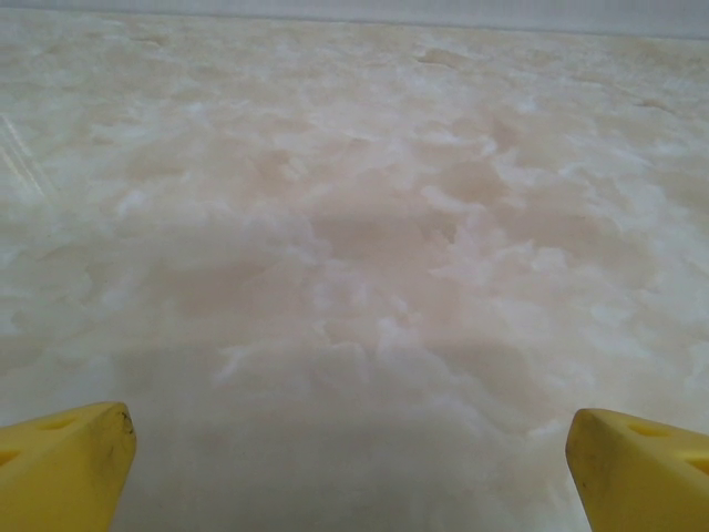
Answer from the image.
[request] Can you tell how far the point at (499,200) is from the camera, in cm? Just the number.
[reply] 23.4
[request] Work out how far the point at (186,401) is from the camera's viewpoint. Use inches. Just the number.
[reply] 6.1
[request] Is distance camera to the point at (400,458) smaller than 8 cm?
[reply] Nope.
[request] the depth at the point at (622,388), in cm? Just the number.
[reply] 17.0
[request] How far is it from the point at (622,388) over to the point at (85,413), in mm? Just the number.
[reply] 181
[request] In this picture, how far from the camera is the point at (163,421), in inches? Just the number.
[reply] 5.9
